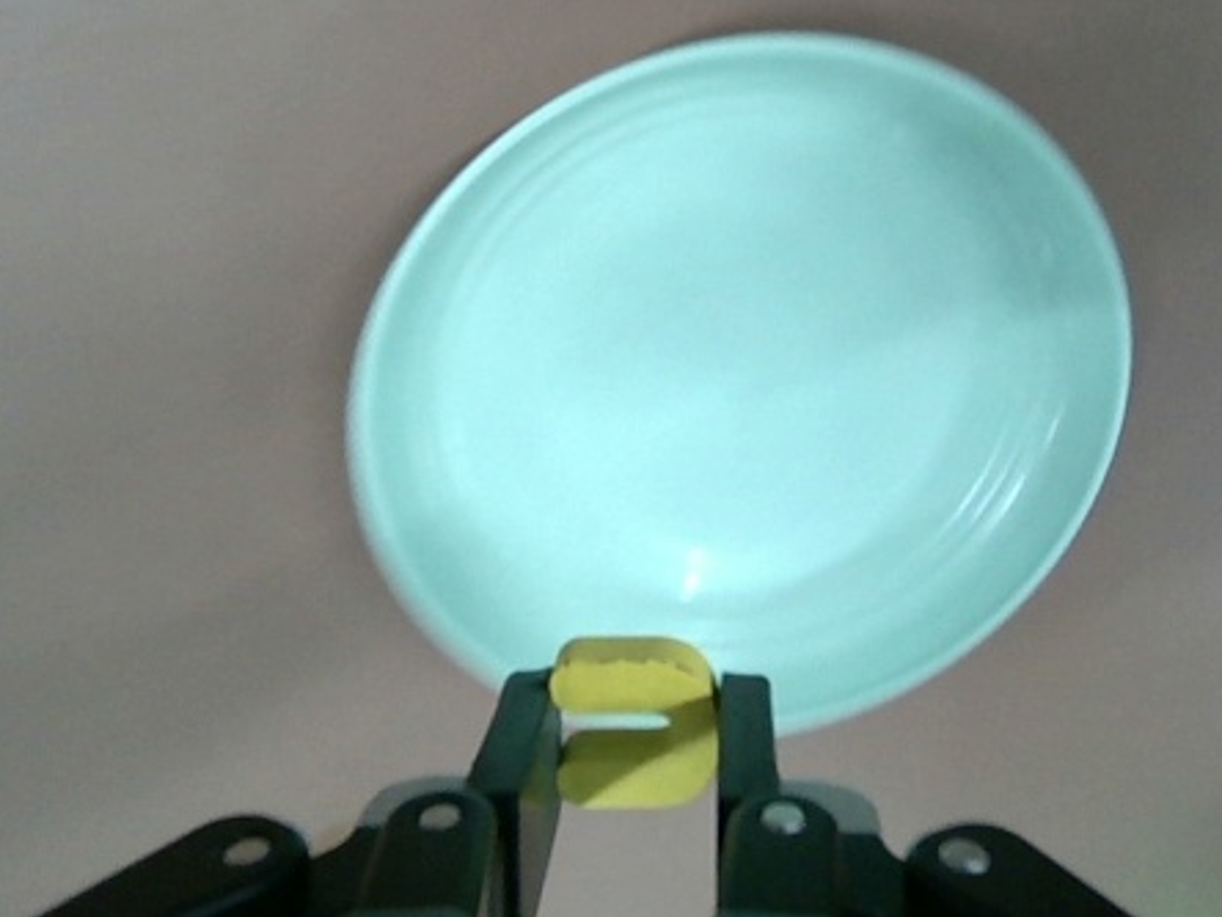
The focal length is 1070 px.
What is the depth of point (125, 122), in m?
0.238
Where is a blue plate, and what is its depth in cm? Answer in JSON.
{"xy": [741, 367], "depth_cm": 28.4}
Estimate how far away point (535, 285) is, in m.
0.264
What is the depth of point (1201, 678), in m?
0.370
